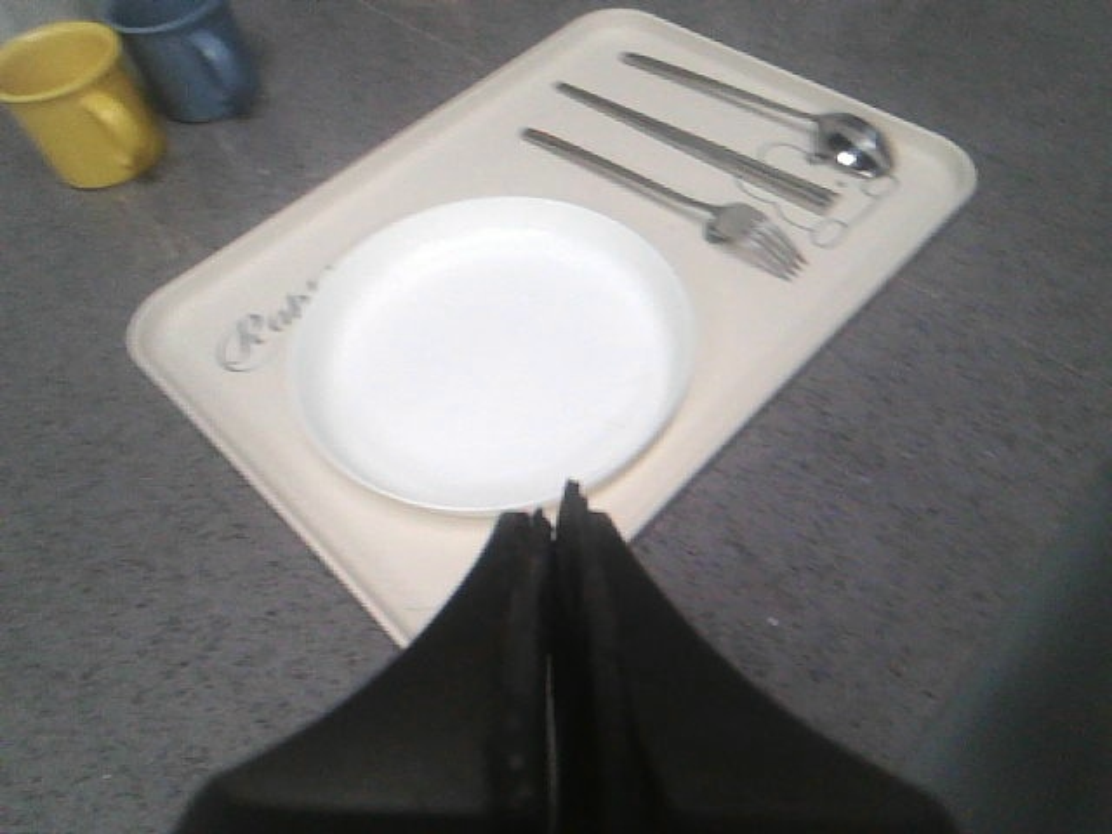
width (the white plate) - 18 cm
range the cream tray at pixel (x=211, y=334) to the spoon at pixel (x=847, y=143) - 35 cm
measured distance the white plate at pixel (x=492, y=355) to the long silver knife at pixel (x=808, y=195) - 19 cm
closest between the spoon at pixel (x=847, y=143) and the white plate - the white plate
